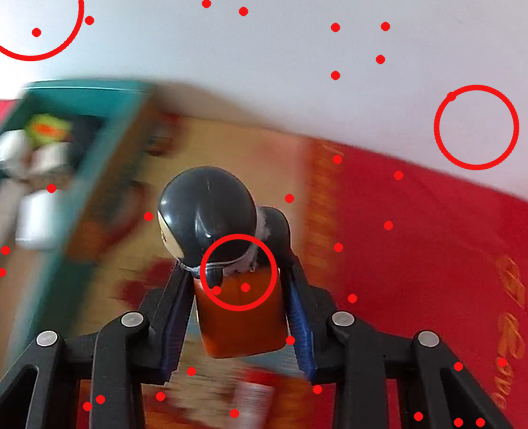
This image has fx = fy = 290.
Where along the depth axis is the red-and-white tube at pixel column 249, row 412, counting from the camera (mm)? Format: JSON {"estimate_mm": 177}
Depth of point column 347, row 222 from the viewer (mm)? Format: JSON {"estimate_mm": 235}
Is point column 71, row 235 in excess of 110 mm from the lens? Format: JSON {"estimate": true}
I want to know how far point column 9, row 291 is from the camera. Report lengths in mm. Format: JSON {"estimate_mm": 204}
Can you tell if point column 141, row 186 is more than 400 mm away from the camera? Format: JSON {"estimate": false}
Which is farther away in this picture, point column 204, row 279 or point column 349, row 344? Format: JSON {"estimate": "point column 204, row 279"}
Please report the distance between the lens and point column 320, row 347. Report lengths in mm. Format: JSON {"estimate_mm": 72}
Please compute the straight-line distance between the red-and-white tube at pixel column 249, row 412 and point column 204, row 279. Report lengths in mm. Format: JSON {"estimate_mm": 150}
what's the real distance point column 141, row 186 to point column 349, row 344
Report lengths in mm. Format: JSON {"estimate_mm": 242}
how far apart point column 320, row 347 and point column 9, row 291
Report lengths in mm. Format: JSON {"estimate_mm": 305}
